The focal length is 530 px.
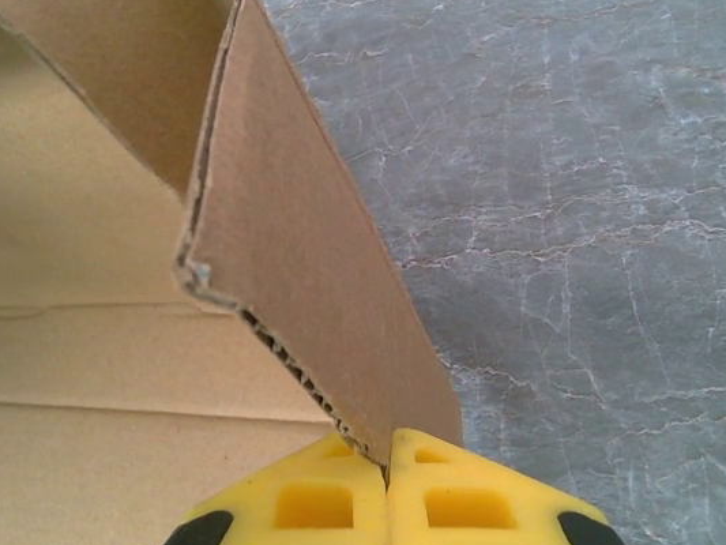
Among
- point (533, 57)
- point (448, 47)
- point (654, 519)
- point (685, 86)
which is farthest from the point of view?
point (448, 47)

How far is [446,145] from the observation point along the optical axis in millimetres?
247

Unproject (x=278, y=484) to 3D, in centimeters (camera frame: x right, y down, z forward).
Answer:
(-1.1, 2.8, 7.3)

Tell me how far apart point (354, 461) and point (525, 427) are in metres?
0.13

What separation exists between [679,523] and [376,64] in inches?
9.53

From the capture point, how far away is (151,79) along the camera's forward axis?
0.09 m

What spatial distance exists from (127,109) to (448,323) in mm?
154

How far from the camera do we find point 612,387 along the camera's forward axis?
0.18 metres

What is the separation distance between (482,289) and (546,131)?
0.08 meters

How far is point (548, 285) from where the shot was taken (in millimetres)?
206

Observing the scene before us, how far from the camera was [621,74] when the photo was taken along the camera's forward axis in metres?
0.23

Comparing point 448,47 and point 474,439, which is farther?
point 448,47

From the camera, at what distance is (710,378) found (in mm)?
175

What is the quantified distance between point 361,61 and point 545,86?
0.333ft

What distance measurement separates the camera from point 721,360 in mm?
175

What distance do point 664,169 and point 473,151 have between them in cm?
8.0

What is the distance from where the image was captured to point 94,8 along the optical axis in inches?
3.21

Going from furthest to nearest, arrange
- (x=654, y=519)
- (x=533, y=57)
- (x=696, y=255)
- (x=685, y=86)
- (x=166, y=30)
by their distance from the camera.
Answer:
(x=533, y=57) > (x=685, y=86) > (x=696, y=255) > (x=654, y=519) > (x=166, y=30)

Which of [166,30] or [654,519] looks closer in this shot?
[166,30]

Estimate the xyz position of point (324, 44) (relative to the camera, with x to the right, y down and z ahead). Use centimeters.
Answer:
(-2.2, -13.1, 30.1)

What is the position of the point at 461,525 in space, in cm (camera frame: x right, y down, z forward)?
(1.4, 3.5, 7.4)

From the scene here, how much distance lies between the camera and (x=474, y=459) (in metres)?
0.08

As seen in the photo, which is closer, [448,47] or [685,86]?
[685,86]
